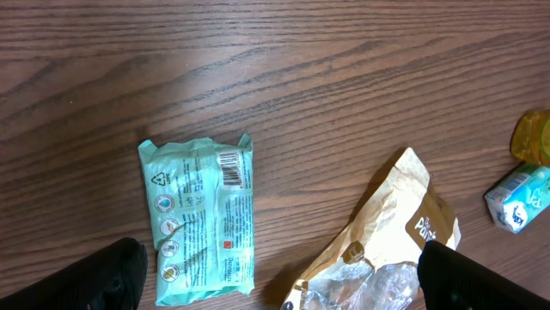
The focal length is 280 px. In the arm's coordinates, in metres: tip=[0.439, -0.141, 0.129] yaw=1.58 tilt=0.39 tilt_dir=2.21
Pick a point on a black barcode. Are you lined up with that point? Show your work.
Black barcode: pixel (229, 158)
Where the gripper would land: (224, 168)
Offset right in the picture ≈ 0.004 m
Offset up in the picture ≈ 0.007 m
Picture right, in the arm's axes = (cos(yaw), sin(yaw)) = (cos(1.58), sin(1.58)) = (-0.009, 1.000)
Picture up, in the arm's axes = (-sin(yaw), cos(yaw)) = (-1.000, -0.009)
Move = offset right * picture right + offset up * picture up = 0.004 * (-0.009, 1.000) + 0.007 * (-1.000, -0.009) = (-0.007, 0.004) m
Target = tip + move = (0.439, -0.141) + (-0.007, 0.004) = (0.432, -0.137) m
Length of the move = sqrt((-0.007)^2 + 0.004^2) = 0.008 m
Lined up (within 0.02 m)? 0.008 < 0.02, so yes
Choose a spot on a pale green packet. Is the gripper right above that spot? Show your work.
Pale green packet: pixel (198, 171)
Where the gripper would land: (224, 168)
Offset right in the picture ≈ -0.018 m
Offset up in the picture ≈ 0.000 m
Picture right, in the arm's axes = (cos(yaw), sin(yaw)) = (cos(1.58), sin(1.58)) = (-0.009, 1.000)
Picture up, in the arm's axes = (-sin(yaw), cos(yaw)) = (-1.000, -0.009)
Move = offset right * picture right + offset up * picture up = -0.018 * (-0.009, 1.000) + 0.000 * (-1.000, -0.009) = (0.000, -0.018) m
Target = tip + move = (0.439, -0.141) + (0.000, -0.018) = (0.439, -0.159) m
Length of the move = sqrt(0.000^2 + (-0.018)^2) = 0.018 m
Lined up (within 0.02 m)? 0.018 < 0.02, so yes
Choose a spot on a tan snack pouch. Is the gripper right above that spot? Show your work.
Tan snack pouch: pixel (362, 276)
Where the gripper would land: (224, 168)
Offset right in the picture ≈ 0.123 m
Offset up in the picture ≈ -0.112 m
Picture right, in the arm's axes = (cos(yaw), sin(yaw)) = (cos(1.58), sin(1.58)) = (-0.009, 1.000)
Picture up, in the arm's axes = (-sin(yaw), cos(yaw)) = (-1.000, -0.009)
Move = offset right * picture right + offset up * picture up = 0.123 * (-0.009, 1.000) + (-0.112) * (-1.000, -0.009) = (0.111, 0.124) m
Target = tip + move = (0.439, -0.141) + (0.111, 0.124) = (0.550, -0.017) m
Length of the move = sqrt(0.111^2 + 0.124^2) = 0.166 m
Lined up (within 0.02 m)? 0.166 >= 0.02, so no
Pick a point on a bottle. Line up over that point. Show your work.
Bottle: pixel (529, 147)
Where the gripper would land: (224, 168)
Offset right in the picture ≈ 0.337 m
Offset up in the picture ≈ -0.003 m
Picture right, in the arm's axes = (cos(yaw), sin(yaw)) = (cos(1.58), sin(1.58)) = (-0.009, 1.000)
Picture up, in the arm's axes = (-sin(yaw), cos(yaw)) = (-1.000, -0.009)
Move = offset right * picture right + offset up * picture up = 0.337 * (-0.009, 1.000) + (-0.003) * (-1.000, -0.009) = (0.000, 0.337) m
Target = tip + move = (0.439, -0.141) + (0.000, 0.337) = (0.439, 0.196) m
Length of the move = sqrt(0.000^2 + 0.337^2) = 0.337 m
Lined up to begin with (within 0.02 m)? 0.337 >= 0.02, so no
